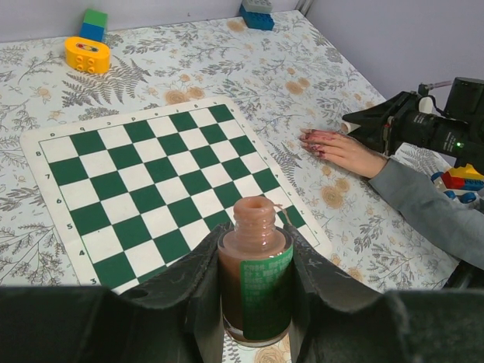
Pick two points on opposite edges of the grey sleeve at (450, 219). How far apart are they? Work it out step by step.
Real size ~ 8.4 cm
Edge pixels: (435, 245), (459, 204)
Apparent size = sqrt((459 - 435)**2 + (245 - 204)**2) = 48 px
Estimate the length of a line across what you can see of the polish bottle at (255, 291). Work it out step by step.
Real size ~ 5.2 cm
Edge pixels: (255, 197), (255, 347)
Apparent size = 347 - 197 = 150 px
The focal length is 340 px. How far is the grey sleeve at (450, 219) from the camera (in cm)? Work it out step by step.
Depth = focal length * real size / apparent size = 340 * 8.4 / 48 = 59.5 cm
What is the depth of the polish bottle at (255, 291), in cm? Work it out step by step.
Depth = focal length * real size / apparent size = 340 * 5.2 / 150 = 11.8 cm
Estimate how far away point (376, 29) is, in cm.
80.2
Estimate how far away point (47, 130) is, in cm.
44.4
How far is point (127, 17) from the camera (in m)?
0.607
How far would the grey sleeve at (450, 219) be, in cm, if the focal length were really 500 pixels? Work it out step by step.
Depth = focal length * real size / apparent size = 500 * 8.4 / 48 = 87.5 cm
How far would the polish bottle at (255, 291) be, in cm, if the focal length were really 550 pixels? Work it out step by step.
Depth = focal length * real size / apparent size = 550 * 5.2 / 150 = 19.1 cm
